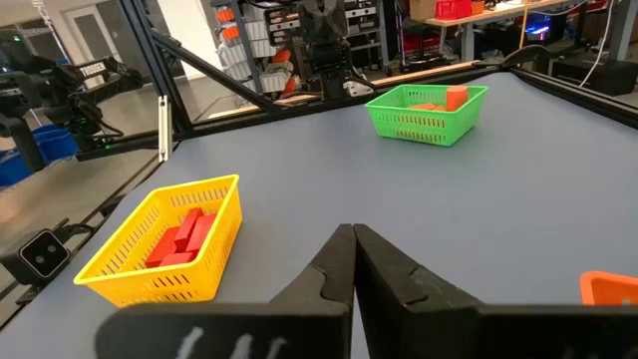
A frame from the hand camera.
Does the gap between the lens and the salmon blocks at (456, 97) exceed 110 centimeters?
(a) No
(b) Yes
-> a
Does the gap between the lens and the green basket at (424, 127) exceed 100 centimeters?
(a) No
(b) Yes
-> a
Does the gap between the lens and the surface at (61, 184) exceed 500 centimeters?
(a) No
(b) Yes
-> a
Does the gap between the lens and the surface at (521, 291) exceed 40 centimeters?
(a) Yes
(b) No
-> b
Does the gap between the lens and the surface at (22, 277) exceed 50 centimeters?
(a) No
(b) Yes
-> a
